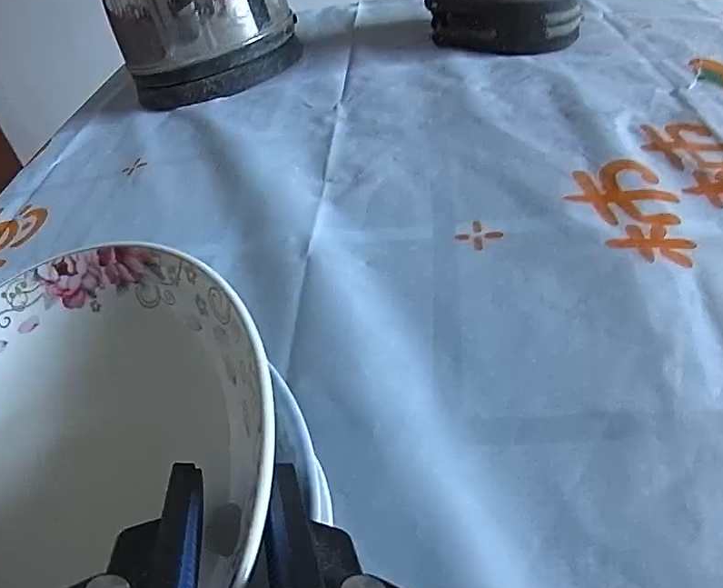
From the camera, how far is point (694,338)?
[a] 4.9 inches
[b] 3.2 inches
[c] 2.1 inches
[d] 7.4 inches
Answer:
d
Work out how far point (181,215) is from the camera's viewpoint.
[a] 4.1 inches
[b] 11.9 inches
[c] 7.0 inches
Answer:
b
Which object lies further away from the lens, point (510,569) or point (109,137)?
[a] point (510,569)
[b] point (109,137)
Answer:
b
